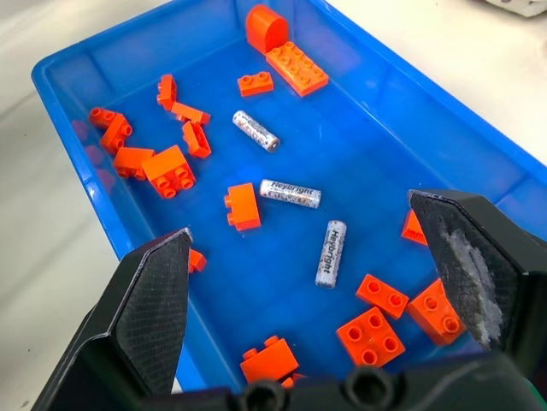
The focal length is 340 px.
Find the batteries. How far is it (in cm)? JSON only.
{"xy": [330, 253], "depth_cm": 21.8}
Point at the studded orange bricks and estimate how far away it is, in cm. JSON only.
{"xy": [167, 171], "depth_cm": 23.9}
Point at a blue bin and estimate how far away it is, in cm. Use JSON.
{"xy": [77, 59], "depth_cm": 26.6}
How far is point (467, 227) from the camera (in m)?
0.072
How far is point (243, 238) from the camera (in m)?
0.236
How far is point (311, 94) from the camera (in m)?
0.292
